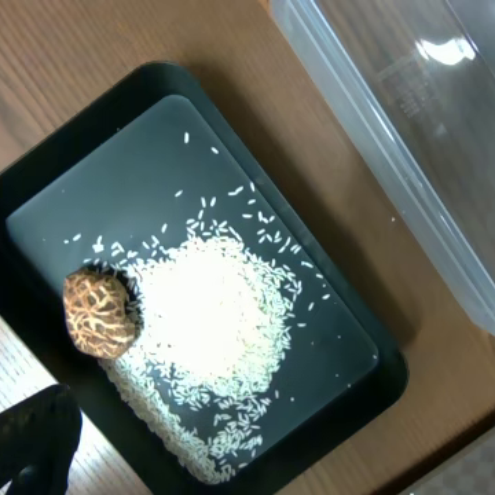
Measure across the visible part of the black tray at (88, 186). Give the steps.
Physical size ≈ 28.4 cm
Opposite edges: (49, 137), (303, 468)
Size in pixels = √((303 - 49)² + (468 - 137)²) = 417 px
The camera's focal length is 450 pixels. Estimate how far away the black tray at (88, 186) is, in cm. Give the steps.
Distance = focal length · physical size / size in pixels = 450 · 28.4 / 417 = 30.6 cm
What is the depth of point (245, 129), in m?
0.32
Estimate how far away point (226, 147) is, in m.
0.32
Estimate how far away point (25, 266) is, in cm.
31.5
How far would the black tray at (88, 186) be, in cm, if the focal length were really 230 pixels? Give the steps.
Distance = focal length · physical size / size in pixels = 230 · 28.4 / 417 = 15.7 cm
